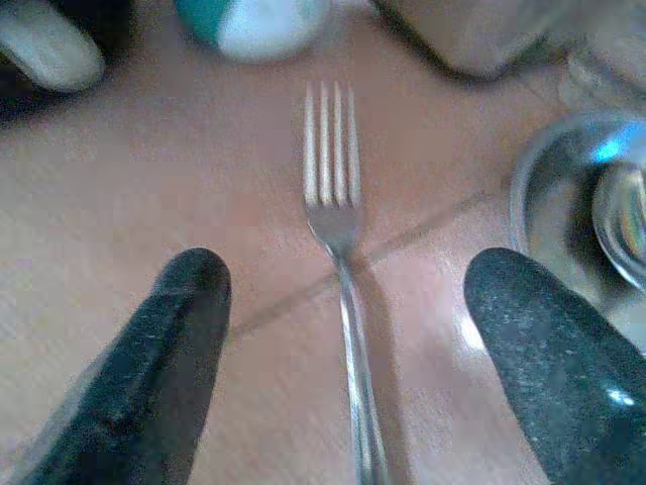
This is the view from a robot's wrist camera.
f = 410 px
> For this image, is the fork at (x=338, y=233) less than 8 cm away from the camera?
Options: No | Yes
No
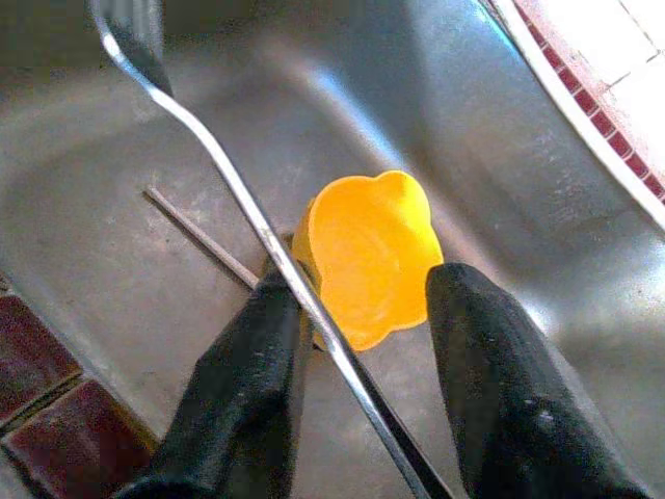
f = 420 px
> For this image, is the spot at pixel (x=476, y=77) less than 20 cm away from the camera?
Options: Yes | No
No
